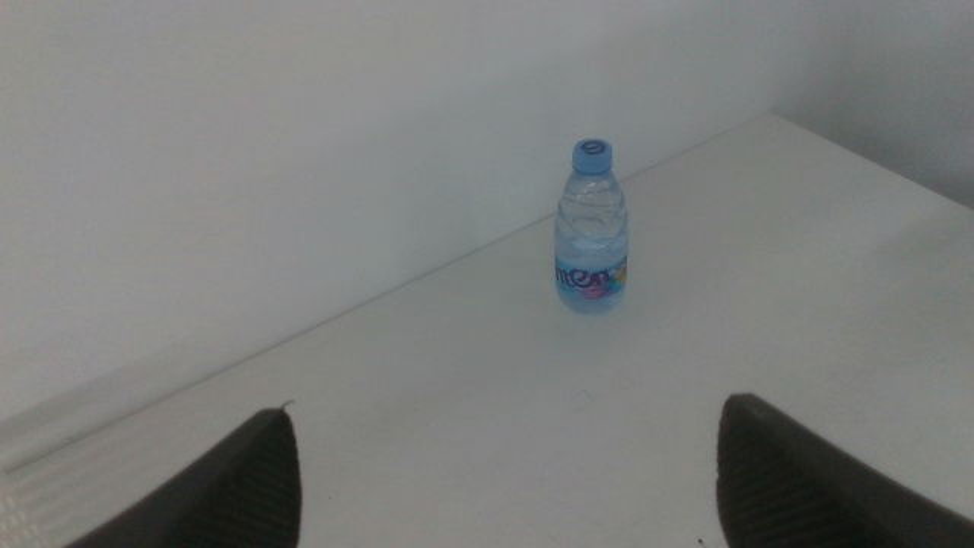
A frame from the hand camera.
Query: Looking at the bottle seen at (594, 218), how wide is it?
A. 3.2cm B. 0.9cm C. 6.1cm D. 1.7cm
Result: C
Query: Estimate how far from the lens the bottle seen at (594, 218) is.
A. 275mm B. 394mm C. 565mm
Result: C
